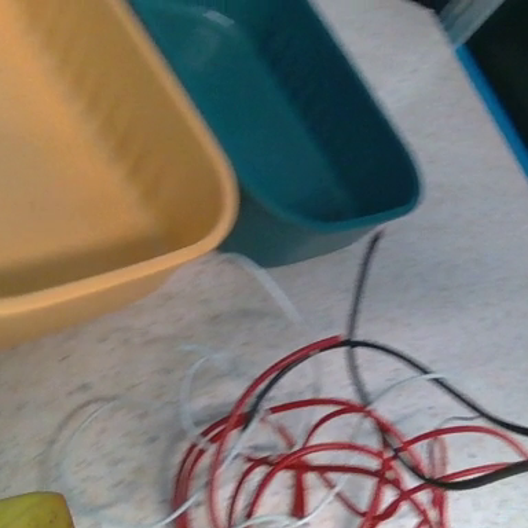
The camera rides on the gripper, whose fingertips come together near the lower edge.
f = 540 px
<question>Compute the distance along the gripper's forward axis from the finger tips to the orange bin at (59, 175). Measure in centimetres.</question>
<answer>Approx. 21.2 cm.</answer>
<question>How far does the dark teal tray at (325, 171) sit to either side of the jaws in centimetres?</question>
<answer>1.1 cm to the left.</answer>
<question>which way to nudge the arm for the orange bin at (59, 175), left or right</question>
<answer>Left.</answer>
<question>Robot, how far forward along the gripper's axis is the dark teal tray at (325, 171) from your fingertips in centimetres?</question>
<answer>Approx. 35.3 cm.</answer>
